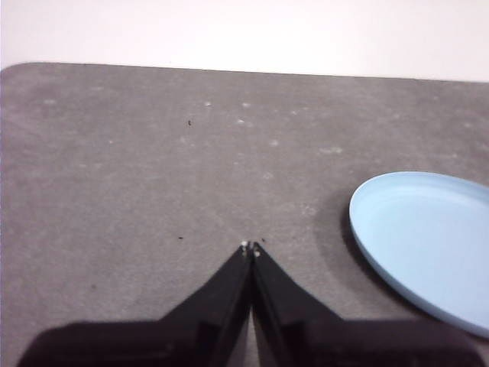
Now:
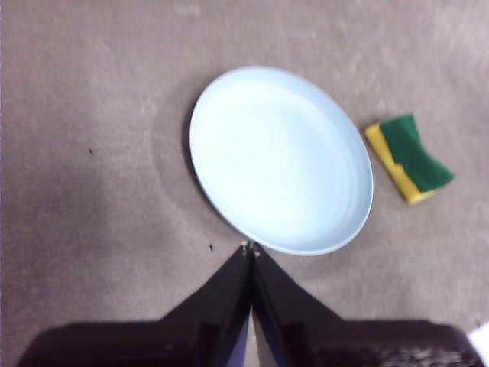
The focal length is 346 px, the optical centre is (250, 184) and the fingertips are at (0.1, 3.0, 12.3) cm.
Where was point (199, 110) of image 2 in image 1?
[355, 206]
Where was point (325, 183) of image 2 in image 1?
out of view
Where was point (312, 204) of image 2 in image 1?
out of view
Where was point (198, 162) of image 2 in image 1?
[363, 249]
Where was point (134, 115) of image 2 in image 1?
[296, 215]
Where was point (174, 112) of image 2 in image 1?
[331, 213]
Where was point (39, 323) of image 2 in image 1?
out of view
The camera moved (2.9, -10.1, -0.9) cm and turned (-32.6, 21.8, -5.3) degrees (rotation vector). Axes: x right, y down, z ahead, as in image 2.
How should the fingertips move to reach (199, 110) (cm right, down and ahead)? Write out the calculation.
Same point in image 1: (355, 206)
Lens distortion: small
With the camera's turn undone = (355, 206) rotated by (32.6, -21.8, 5.3) degrees = (229, -1)
Shift in y = -1 - 110 = -111 px
Pixels from centre = -1 - 184 = -185 px
Depth = (focal length * move down - pixels from centre * move ahead) / shift = (346 * (-10.1) - (-185) * (-0.9)) / (-111) = (-3494.6 - 166.5) / (-111) = -3661.1 / (-111) = 33.0 cm
Right of the camera = (x - centre x) * depth / focal length = (199 - 250) * 33.0 / 346 = -4.9 cm
Down from the camera = (y - centre y) * depth / focal length = (110 - 184) * 33.0 / 346 = -7.1 cm
Offset = (right, down, depth) - fingertips = (-4.9, -7.1, 33.0) - (0.1, 3.0, 12.3) = (-5.0, -10.1, 20.7) cm
Would the fingertips close on that exact spot? no
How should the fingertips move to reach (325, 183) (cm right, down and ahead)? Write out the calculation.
Same point in image 1: out of view, so can't triangulate
Depth by eye ~ 37.1 cm
Right of the camera = (x - centre x) * depth / focal length = (325 - 250) * 37.1 / 346 = 8.0 cm
Down from the camera = (y - centre y) * depth / focal length = (183 - 184) * 37.1 / 346 = -0.1 cm
Offset = (right, down, depth) - fingertips = (8.0, -0.1, 37.1) - (0.1, 3.0, 12.3) = (7.9, -3.1, 24.8) cm
Would the fingertips close on that exact spot? no
